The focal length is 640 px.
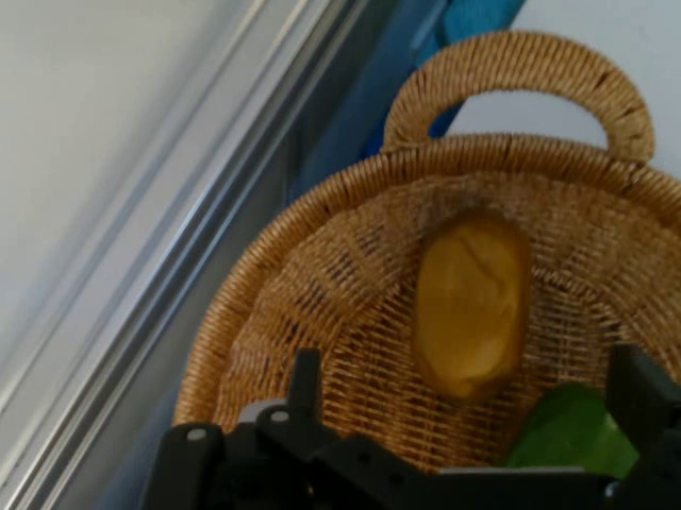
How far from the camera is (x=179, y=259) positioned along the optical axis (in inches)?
17.45

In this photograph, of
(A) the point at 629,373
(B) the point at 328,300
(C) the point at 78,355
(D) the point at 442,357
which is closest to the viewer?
(A) the point at 629,373

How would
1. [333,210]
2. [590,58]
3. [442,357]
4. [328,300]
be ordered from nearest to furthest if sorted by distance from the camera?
[590,58], [442,357], [333,210], [328,300]

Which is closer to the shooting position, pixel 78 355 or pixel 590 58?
pixel 590 58

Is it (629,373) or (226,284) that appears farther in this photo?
(226,284)

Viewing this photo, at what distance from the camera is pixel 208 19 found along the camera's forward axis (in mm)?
477

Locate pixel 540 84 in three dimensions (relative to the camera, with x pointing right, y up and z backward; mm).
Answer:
(74, 63, -241)

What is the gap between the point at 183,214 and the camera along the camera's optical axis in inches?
17.11

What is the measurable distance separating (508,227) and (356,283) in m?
0.086

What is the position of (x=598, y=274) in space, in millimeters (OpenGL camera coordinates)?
(127, -10, -320)

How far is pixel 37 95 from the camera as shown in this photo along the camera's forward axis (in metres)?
0.389

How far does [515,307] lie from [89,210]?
0.307 metres

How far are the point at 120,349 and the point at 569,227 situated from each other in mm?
294

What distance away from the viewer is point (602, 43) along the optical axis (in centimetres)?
38.4

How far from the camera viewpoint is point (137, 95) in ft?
1.515

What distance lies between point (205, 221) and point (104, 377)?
124mm

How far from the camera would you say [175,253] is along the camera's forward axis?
1.428ft

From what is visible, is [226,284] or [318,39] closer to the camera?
[226,284]

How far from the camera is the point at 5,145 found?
382 mm

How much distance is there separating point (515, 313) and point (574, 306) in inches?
2.43

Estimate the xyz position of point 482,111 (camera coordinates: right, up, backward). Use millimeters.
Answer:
(83, 84, -378)

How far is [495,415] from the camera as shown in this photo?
1.059 feet

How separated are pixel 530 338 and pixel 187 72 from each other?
306mm
